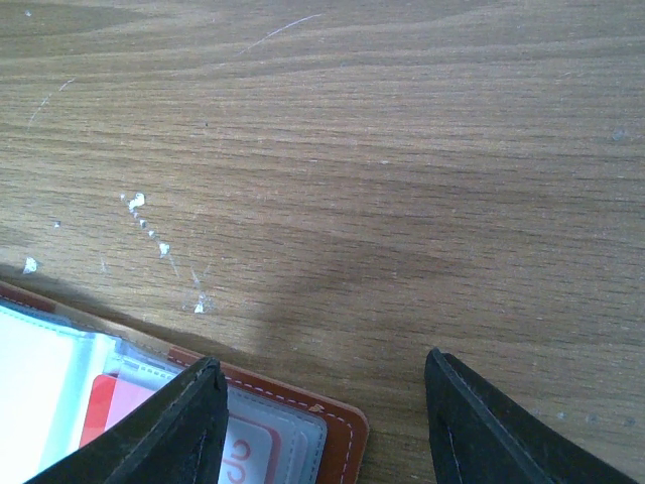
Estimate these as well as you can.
Prompt: Is the spot at pixel (37, 142) or the spot at pixel (295, 283) the nearer one?
Response: Going with the spot at pixel (295, 283).

Prompt: what depth is the spot at pixel (168, 221) at
Use inches.
Response: Approximately 5 inches.

Prompt: Which object, the spot at pixel (42, 228) or the spot at pixel (498, 35), has more distance to the camera?
Response: Looks like the spot at pixel (42, 228).

Prompt: How far does the spot at pixel (509, 188) lie from the point of view of this shot? Use inches.
Response: It's about 4 inches away.

Prompt: How far does the spot at pixel (205, 281) lie from the point of view of this shot? Use inches.
Response: Looks like 5 inches.

